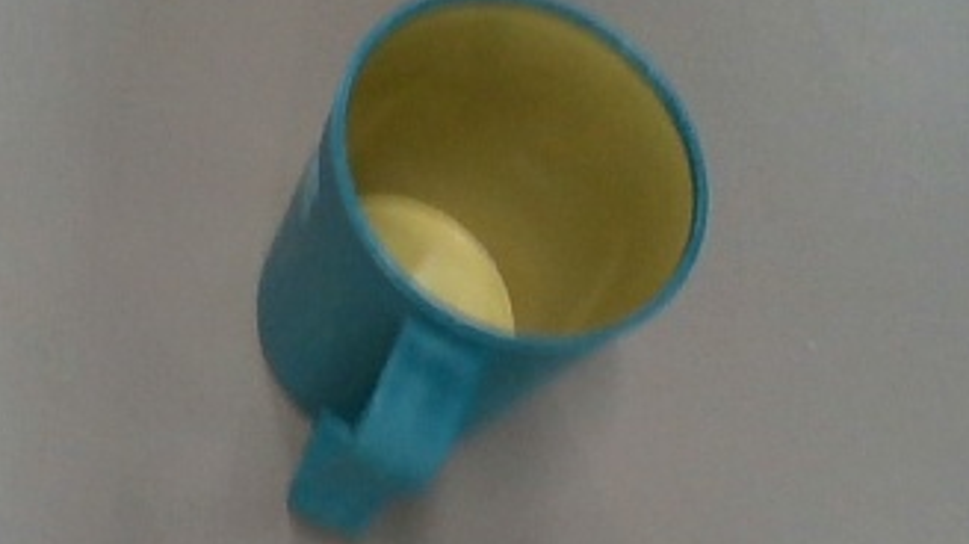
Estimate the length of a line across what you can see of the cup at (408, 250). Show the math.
True size ≈ 11.4 cm
Endpoints: (267, 357), (649, 69)
Size in the image = √((649 − 267)² + (357 − 69)²) = 478 px
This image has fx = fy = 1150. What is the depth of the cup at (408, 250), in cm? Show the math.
Depth = focal length × true size ÷ size in the image = 1150 × 11.4 ÷ 478 = 27.4 cm
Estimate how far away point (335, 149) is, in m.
0.22
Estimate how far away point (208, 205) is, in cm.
31.4
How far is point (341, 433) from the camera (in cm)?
24.8
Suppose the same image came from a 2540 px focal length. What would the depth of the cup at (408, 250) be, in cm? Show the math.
Depth = focal length × true size ÷ size in the image = 2540 × 11.4 ÷ 478 = 60.6 cm
